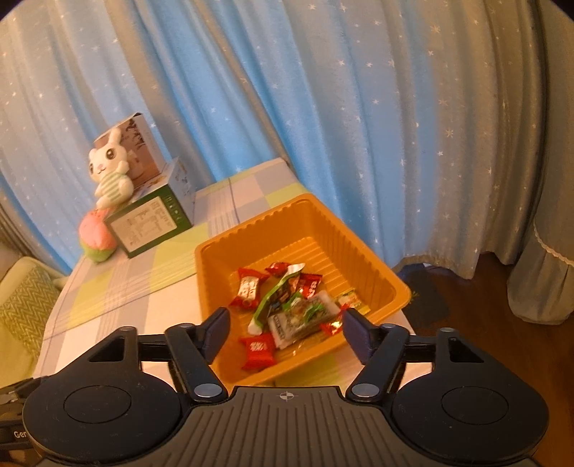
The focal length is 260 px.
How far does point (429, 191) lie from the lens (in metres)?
0.929

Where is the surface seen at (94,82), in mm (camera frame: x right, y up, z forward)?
(-661, 573, 614)

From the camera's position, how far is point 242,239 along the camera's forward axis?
0.439m

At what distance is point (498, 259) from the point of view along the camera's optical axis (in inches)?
42.44

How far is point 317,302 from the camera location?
322 millimetres

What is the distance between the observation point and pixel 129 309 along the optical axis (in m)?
0.469

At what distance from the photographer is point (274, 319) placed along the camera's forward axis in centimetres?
32.6

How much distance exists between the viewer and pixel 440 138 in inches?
30.39

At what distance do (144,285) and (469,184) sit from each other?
108.1 cm

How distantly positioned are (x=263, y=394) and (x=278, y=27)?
33.30 inches

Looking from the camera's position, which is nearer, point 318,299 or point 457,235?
point 318,299

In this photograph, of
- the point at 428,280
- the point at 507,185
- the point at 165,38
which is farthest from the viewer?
the point at 428,280

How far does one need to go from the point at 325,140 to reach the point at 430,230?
617mm

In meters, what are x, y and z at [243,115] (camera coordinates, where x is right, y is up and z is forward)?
(-0.136, 0.420, 0.774)

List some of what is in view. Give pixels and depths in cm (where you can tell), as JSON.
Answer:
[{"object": "snacks", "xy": [289, 309], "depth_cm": 32.0}, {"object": "tray", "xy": [229, 248], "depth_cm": 43.8}, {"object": "green cushion", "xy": [24, 302]}]

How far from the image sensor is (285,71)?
0.674 m

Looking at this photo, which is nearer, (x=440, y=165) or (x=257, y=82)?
(x=257, y=82)

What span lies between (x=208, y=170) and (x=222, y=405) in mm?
879
